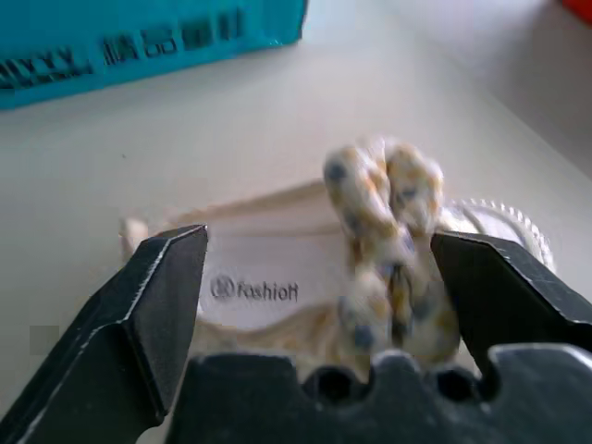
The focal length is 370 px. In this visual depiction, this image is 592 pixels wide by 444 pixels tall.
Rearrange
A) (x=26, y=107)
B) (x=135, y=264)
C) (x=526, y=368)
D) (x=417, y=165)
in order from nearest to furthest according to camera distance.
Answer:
(x=526, y=368) < (x=135, y=264) < (x=417, y=165) < (x=26, y=107)

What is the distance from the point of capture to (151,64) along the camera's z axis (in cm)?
20.1

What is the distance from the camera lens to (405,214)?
9.6cm

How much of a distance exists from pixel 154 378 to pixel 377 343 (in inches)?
1.84

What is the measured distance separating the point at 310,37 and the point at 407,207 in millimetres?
176

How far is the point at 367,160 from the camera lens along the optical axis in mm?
97

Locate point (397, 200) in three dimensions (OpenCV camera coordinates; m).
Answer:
(0.028, -0.006, 0.097)

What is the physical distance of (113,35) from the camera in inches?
7.13

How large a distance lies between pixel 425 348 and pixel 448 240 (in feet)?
0.087

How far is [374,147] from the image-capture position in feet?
0.341

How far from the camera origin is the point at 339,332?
0.084 m

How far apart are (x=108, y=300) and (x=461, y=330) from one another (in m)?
0.075

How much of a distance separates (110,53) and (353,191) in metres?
0.166

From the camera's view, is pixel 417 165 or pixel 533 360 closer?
pixel 533 360

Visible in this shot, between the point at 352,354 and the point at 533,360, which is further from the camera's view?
the point at 352,354

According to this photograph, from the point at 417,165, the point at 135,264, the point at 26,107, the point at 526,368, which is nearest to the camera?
the point at 526,368

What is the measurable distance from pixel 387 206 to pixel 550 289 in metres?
0.040

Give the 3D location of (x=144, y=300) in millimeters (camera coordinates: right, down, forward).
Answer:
(-25, 14, 62)

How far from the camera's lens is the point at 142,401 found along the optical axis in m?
0.064

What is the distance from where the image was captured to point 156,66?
20.3cm

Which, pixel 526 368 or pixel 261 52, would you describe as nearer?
pixel 526 368

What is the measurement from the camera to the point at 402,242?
9.1cm

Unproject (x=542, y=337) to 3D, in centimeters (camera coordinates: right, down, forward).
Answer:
(4.2, 2.0, 6.1)
